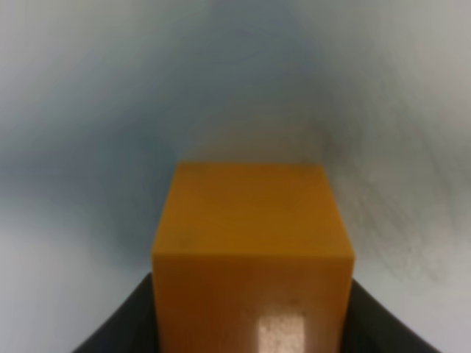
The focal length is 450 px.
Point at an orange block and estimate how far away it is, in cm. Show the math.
Location: (254, 257)
Opposite edges: (152, 258), (354, 258)
Apparent size = 354 - 152 = 202 px
Actual size ~ 4.2 cm
Distance = focal length * actual size / apparent size = 450 * 4.2 / 202 = 9.4 cm
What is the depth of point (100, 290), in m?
0.161
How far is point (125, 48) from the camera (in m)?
0.120
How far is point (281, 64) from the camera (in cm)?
12.0
